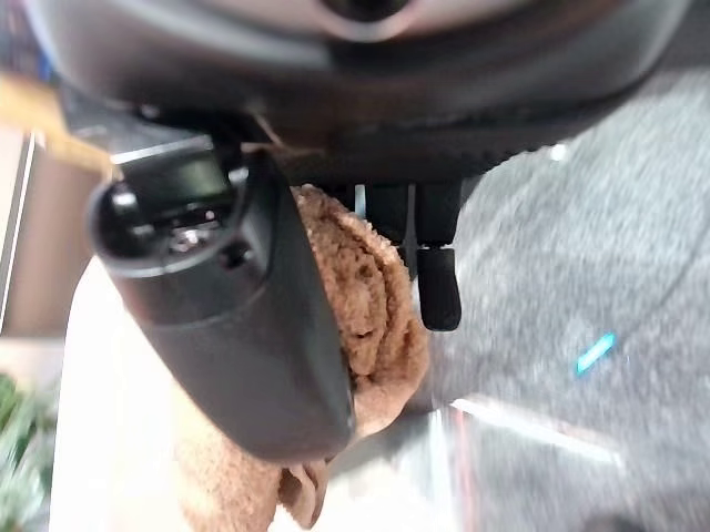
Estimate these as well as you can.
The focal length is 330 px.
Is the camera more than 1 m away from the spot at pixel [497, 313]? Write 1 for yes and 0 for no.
0
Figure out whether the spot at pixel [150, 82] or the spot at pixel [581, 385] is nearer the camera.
The spot at pixel [150, 82] is in front.
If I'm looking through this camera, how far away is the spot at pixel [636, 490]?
0.362 m or so.
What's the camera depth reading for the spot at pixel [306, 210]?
It's 0.096 m away.
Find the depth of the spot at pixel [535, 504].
It's about 0.427 m away.
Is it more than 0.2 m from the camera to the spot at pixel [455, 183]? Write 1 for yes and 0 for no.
0
